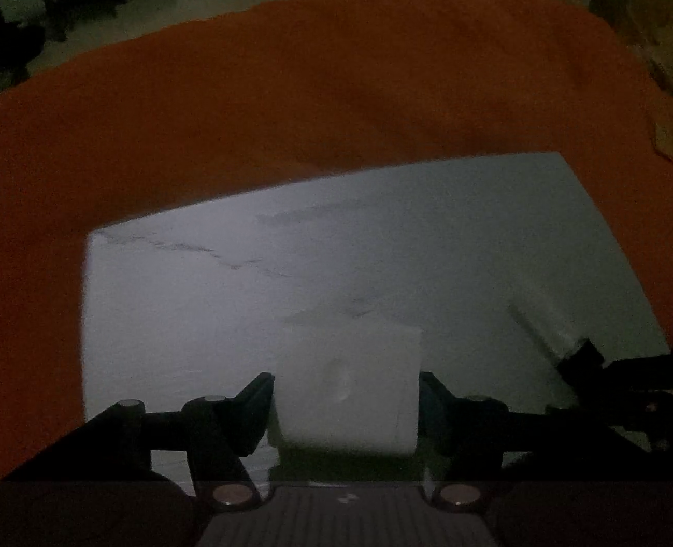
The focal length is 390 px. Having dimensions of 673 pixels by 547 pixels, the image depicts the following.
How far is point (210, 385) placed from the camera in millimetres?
190

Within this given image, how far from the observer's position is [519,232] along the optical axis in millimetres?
245

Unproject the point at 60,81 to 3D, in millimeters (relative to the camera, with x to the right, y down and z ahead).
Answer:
(-413, -298, 434)

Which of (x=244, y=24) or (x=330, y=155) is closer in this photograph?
(x=330, y=155)

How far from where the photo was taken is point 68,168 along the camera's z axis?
341 millimetres

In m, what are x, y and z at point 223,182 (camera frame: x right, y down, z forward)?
(-0.097, -0.079, 0.325)

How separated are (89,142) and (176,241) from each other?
0.810 ft

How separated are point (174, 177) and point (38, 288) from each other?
6.29 inches

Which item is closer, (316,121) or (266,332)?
(266,332)

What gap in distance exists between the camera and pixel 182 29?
0.488m

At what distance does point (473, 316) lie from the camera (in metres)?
0.214

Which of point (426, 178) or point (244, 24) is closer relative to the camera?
point (426, 178)

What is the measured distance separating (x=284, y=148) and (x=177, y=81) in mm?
200

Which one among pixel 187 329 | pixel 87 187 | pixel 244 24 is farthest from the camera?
pixel 244 24

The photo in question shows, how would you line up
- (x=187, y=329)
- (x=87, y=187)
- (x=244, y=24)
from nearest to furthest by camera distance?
(x=187, y=329)
(x=87, y=187)
(x=244, y=24)

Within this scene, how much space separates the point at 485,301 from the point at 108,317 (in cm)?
22.3

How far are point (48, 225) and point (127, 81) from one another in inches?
9.24

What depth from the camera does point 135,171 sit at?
1.098 ft

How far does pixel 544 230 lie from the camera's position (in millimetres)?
247

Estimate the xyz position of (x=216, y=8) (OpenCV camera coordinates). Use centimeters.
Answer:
(-63.6, -140.9, 167.5)

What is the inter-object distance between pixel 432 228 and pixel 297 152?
0.158 metres

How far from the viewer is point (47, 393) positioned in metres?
0.235

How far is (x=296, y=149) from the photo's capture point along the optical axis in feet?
1.126
